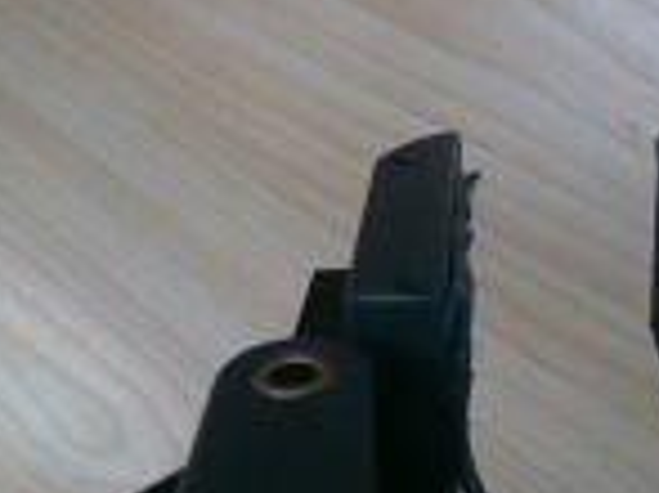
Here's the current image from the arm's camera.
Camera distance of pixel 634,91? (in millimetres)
185 mm

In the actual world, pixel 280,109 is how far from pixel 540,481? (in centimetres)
8.9 cm

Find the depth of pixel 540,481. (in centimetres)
17.8 cm

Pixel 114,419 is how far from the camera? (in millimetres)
200 mm

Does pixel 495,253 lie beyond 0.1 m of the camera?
yes

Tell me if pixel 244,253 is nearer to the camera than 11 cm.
no

